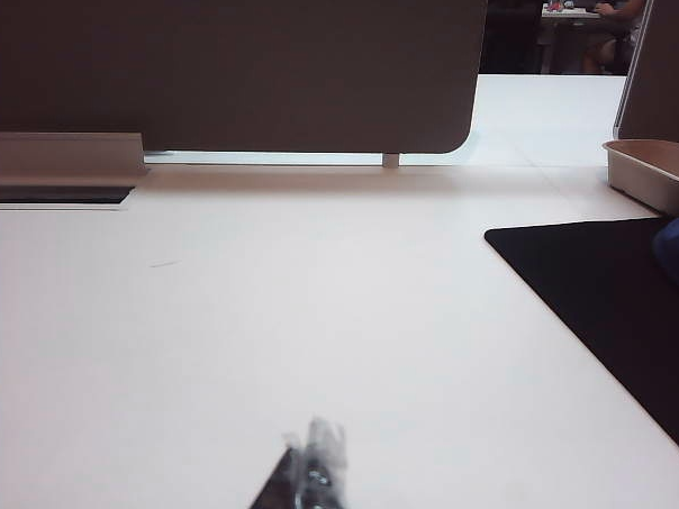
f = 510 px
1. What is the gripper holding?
Nothing
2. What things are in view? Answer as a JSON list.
["white table", "dark divider panels", "black mat", "shallow tray", "blue object", "gripper tip", "person in the background"]
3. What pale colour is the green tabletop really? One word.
White
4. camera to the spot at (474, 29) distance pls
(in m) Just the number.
0.620
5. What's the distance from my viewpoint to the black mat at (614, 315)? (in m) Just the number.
0.403
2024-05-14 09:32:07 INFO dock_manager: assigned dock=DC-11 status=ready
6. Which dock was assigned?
DC-11
